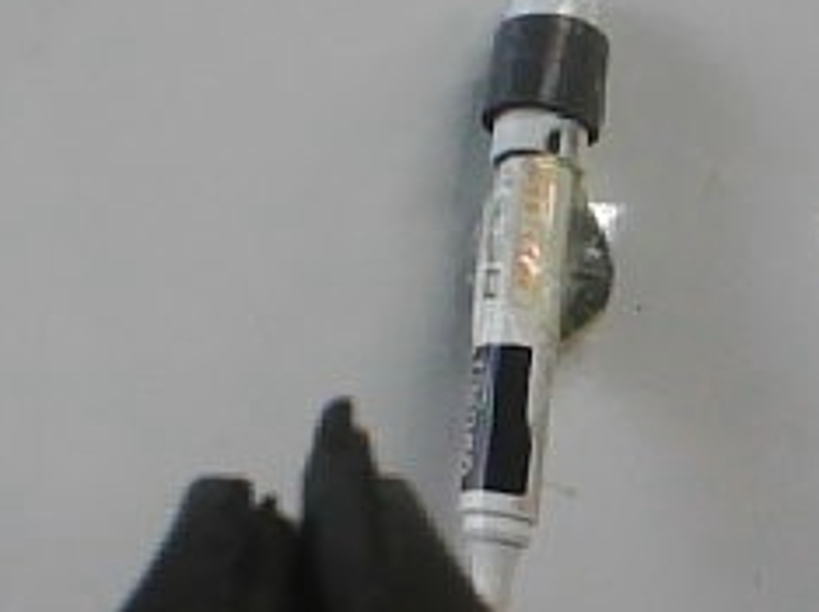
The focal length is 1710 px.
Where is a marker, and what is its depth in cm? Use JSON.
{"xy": [551, 50], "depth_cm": 34.1}
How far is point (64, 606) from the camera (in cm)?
35.9
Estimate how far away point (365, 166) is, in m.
0.36
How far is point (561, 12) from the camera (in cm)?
34.5
